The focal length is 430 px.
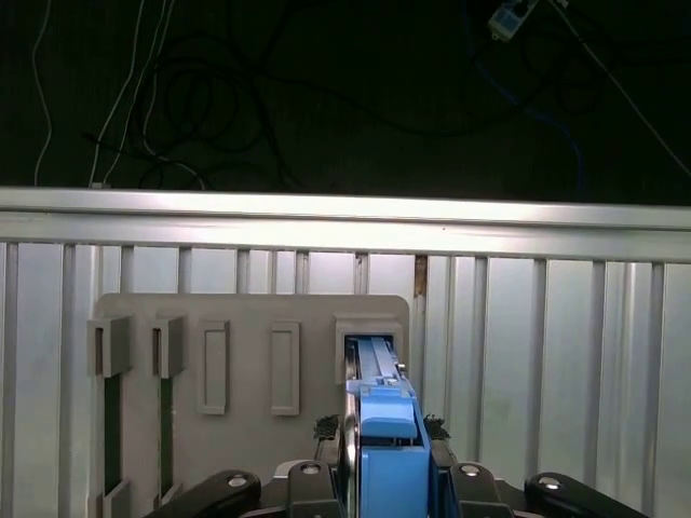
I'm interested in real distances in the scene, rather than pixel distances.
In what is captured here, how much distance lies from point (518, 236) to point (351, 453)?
0.680ft

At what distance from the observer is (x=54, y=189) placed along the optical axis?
28.8 centimetres

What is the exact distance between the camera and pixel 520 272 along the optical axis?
0.286 meters

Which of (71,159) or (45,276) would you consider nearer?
(45,276)

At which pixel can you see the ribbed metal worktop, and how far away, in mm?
[539,357], 286 mm

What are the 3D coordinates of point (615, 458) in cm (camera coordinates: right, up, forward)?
(18.4, -13.2, 28.6)

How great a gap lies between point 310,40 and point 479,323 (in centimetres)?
103.8

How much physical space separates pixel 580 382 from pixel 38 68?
1447mm

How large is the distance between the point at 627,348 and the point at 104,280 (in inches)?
14.08

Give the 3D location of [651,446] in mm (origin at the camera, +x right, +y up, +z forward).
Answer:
(208, -123, 286)

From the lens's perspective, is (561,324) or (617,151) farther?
(617,151)

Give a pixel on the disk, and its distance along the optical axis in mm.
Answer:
[375, 366], 177 mm

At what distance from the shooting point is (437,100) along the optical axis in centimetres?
110.1

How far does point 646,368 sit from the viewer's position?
0.286 meters

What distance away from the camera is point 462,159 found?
1.107 meters

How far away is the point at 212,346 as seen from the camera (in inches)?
10.69

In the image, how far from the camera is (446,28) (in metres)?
1.092

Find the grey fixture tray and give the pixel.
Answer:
(248,325)

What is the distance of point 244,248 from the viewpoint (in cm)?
28.8

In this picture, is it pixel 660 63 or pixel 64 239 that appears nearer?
pixel 64 239
